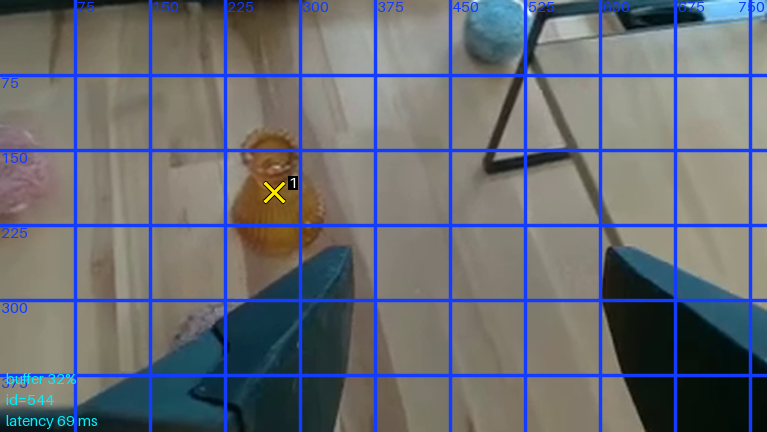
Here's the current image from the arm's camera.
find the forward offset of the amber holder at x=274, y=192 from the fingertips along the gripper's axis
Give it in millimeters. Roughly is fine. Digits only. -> 308
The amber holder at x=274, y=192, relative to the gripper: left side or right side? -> left
